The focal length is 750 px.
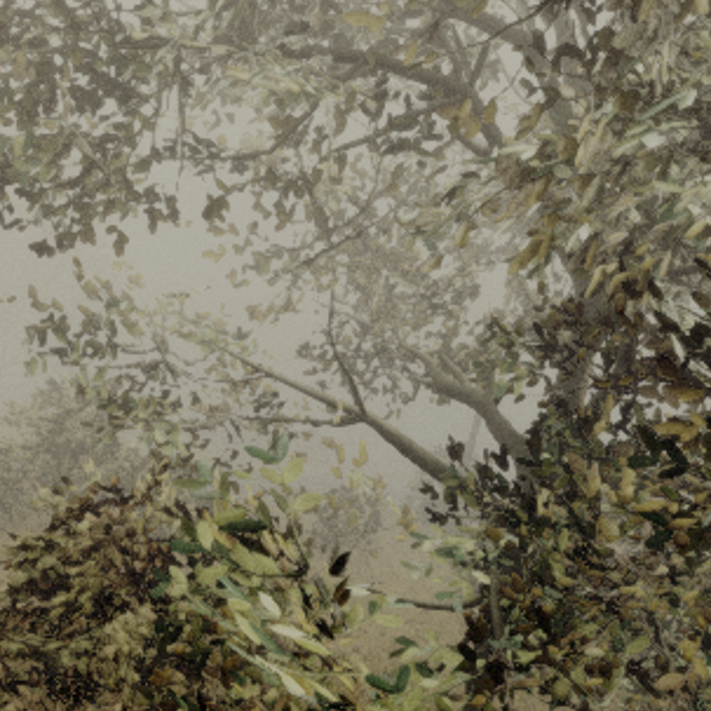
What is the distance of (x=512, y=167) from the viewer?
3.45m

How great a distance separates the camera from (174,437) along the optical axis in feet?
25.4

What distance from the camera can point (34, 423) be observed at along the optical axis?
1488 cm

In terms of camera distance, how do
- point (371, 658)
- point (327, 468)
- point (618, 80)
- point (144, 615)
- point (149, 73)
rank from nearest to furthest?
point (618, 80) < point (144, 615) < point (149, 73) < point (371, 658) < point (327, 468)

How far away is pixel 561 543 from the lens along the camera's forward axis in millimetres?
4291

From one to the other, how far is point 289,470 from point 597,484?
1981mm

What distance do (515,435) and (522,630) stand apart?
12.2 ft

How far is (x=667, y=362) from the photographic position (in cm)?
323

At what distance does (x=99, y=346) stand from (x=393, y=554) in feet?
47.7

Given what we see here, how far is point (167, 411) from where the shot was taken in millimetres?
8434

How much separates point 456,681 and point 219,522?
193cm

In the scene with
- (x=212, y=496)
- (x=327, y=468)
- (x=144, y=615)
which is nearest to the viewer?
(x=212, y=496)

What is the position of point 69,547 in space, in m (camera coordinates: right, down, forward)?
(-2.24, 1.51, 5.48)

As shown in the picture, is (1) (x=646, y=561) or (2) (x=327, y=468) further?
(2) (x=327, y=468)

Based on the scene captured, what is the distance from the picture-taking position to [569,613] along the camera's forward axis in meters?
4.58

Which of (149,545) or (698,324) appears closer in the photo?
(698,324)

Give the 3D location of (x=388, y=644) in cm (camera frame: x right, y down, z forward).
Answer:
(56, 508, 1258)

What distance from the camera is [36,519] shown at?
16.0 metres

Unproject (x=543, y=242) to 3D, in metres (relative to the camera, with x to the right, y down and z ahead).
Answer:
(0.86, -0.49, 3.82)

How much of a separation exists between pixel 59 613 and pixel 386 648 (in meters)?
7.82

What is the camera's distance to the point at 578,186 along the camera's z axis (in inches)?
150

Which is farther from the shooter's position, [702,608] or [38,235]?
[38,235]

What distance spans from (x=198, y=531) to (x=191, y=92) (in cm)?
425
